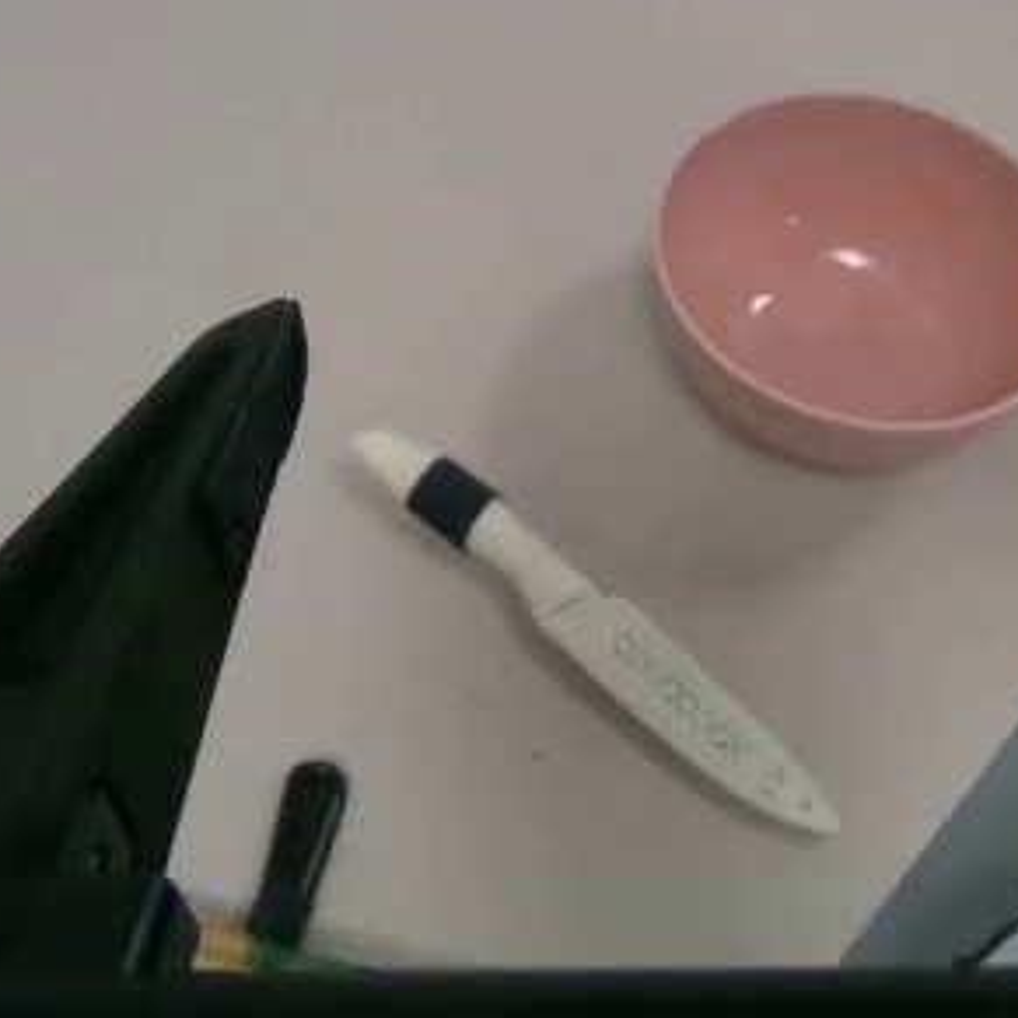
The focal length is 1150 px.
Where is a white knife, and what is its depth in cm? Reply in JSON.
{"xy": [589, 620], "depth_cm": 37.3}
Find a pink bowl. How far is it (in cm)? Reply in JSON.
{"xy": [862, 236], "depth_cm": 45.0}
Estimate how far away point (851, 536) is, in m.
0.407
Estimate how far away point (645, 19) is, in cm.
57.2
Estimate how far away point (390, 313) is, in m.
0.456
